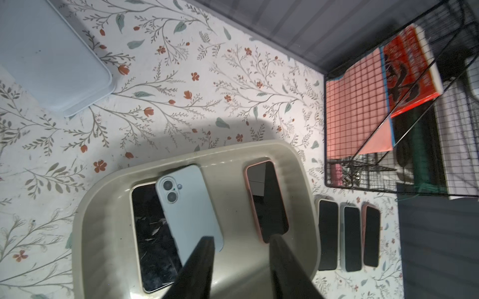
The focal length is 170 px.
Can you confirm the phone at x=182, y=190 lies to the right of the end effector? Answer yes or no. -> no
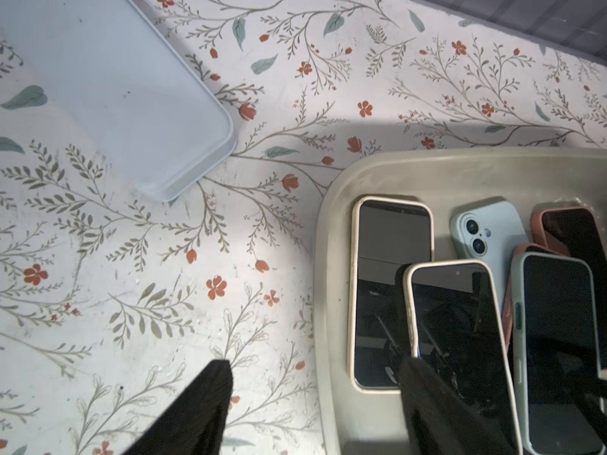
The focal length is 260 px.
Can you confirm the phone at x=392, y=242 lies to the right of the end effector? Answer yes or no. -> yes
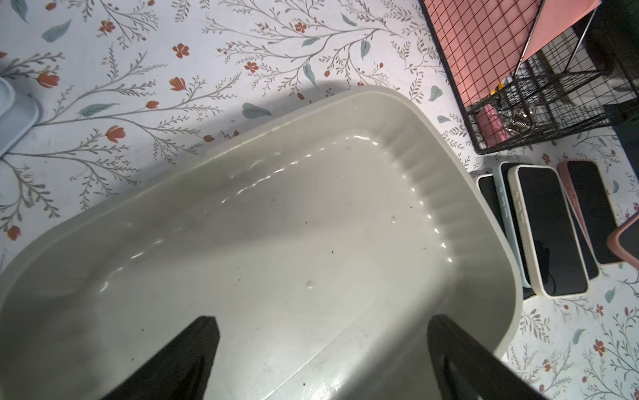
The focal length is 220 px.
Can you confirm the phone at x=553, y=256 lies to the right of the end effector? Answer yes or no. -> yes
